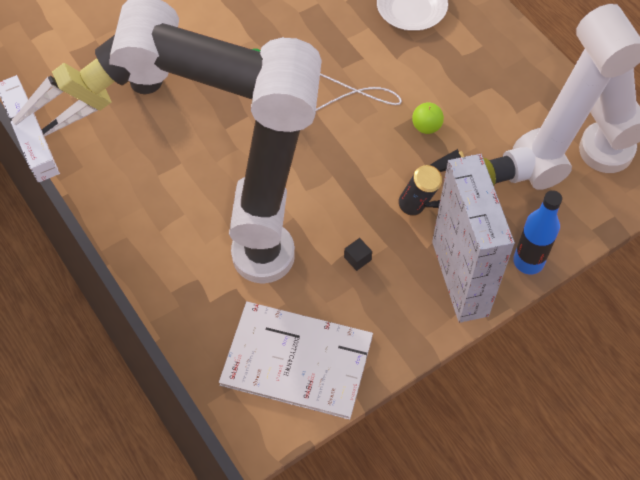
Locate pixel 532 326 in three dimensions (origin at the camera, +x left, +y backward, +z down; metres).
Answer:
(-0.588, -2.728, 0.240)

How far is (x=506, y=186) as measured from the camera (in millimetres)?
1962

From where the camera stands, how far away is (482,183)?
1628 mm

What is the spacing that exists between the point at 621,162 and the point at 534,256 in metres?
0.309

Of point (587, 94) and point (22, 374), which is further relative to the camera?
point (22, 374)

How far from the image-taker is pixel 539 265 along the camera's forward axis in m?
1.839

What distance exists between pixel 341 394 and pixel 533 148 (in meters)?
0.602

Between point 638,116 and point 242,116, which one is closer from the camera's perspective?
point 638,116

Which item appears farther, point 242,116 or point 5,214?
point 5,214

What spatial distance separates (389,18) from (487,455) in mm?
1152

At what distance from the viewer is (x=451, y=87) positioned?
2.081 m

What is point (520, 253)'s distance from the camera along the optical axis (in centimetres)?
182.9

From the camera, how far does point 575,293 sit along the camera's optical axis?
2.776m

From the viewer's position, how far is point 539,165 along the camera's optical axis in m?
1.883

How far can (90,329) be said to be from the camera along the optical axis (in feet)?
8.962

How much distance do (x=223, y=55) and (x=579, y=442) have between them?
1616 millimetres

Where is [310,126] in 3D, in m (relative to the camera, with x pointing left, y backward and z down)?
(0.020, -2.035, -0.234)
